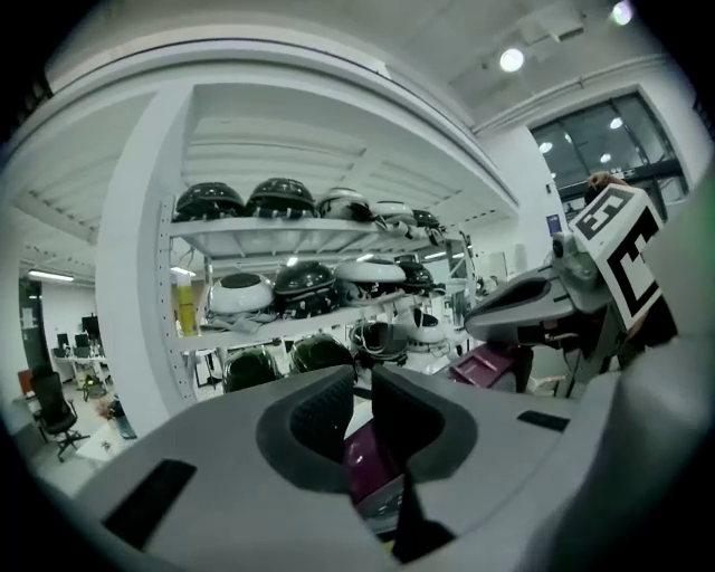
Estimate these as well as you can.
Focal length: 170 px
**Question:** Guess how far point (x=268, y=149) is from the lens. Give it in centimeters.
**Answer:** 118 centimeters

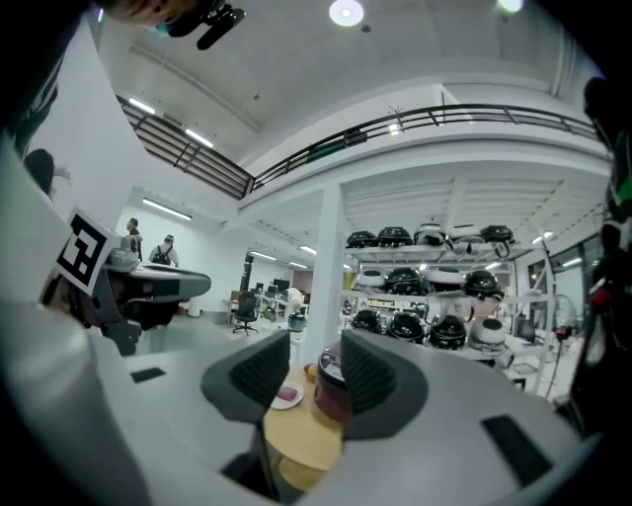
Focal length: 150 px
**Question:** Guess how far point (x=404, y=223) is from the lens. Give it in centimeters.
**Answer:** 271 centimeters

